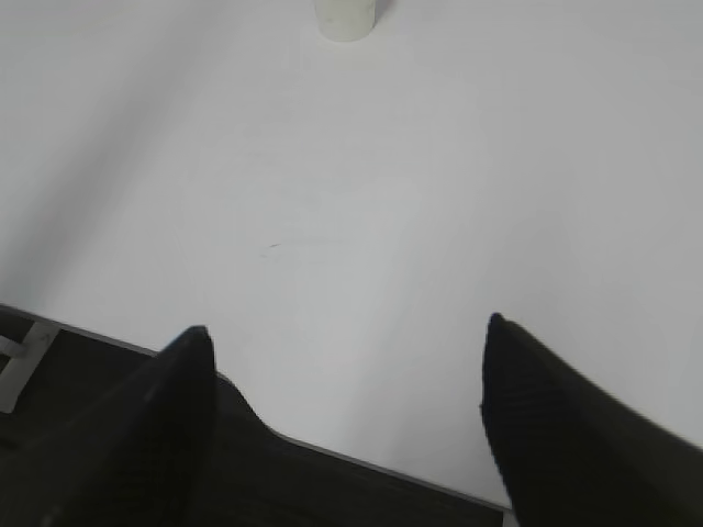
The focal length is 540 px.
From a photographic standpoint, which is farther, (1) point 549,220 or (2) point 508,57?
(2) point 508,57

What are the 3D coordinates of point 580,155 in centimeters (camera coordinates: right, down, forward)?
(17.5, -6.8, 41.9)

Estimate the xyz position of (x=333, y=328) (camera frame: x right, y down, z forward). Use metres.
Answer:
(-0.013, 0.055, 0.349)

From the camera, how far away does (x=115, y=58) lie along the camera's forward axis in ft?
1.625

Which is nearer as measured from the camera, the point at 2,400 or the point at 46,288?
the point at 46,288

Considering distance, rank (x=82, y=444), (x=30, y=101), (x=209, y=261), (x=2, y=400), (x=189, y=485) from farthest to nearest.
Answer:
(x=2, y=400), (x=30, y=101), (x=209, y=261), (x=189, y=485), (x=82, y=444)

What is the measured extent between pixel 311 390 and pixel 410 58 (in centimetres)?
31.0

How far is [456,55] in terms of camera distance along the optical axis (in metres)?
0.485

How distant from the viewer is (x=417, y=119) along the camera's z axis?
17.56 inches

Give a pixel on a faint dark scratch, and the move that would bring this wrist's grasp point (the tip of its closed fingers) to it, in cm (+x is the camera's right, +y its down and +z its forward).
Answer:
[271,246], offset (-5.7, -2.3, 26.3)

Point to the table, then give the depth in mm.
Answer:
(439,219), 392 mm

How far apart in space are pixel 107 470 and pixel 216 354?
0.281m

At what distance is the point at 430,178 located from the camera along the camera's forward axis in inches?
16.25

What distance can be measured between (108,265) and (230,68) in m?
0.211

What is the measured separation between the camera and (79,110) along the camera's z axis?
0.463 metres

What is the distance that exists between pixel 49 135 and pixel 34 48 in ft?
0.394

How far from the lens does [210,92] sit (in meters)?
0.470

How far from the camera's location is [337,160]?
1.394 feet

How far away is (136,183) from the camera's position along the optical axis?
0.418 metres
